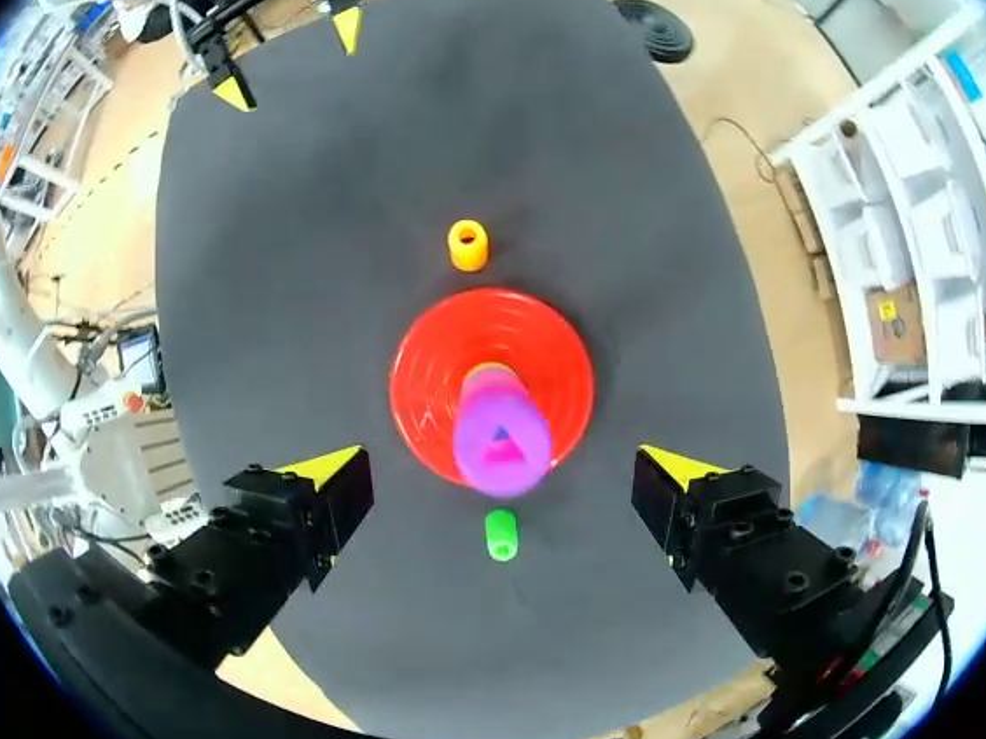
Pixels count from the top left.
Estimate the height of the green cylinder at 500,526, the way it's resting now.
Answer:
Approx. 0.053 m
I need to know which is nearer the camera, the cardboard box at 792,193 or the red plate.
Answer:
The red plate
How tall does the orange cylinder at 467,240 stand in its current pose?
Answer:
Approx. 0.051 m
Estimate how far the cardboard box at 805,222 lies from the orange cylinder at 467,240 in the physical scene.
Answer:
Approx. 1.504 m
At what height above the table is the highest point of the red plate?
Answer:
Approx. 0.024 m
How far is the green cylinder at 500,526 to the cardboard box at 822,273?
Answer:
Approx. 1.538 m
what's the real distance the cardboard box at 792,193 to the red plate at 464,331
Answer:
Approx. 1.537 m
